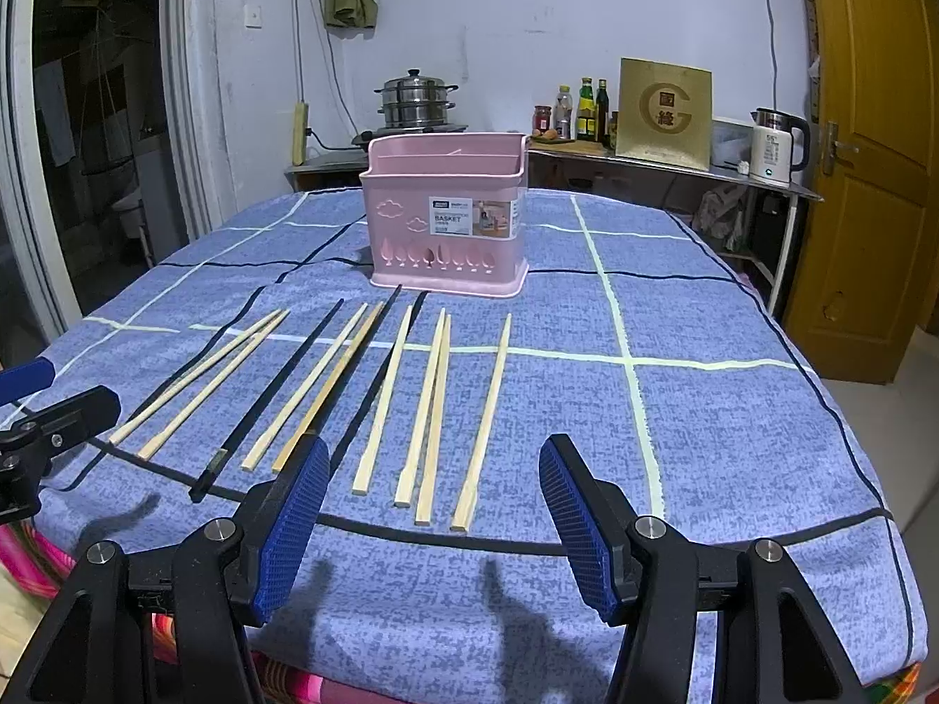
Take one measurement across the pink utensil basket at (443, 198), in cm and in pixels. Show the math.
True size ≈ 14.2 cm
Edge pixels: (367, 215), (523, 215)
Size in the image = 523 - 367 = 156 px
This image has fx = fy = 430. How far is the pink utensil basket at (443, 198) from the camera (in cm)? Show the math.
Depth = focal length × true size / size in the image = 430 × 14.2 / 156 = 39.1 cm
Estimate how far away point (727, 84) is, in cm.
116.5
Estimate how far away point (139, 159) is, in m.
1.598
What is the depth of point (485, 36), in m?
1.417
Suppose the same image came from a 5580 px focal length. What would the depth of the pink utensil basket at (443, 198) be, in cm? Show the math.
Depth = focal length × true size / size in the image = 5580 × 14.2 / 156 = 507.9 cm
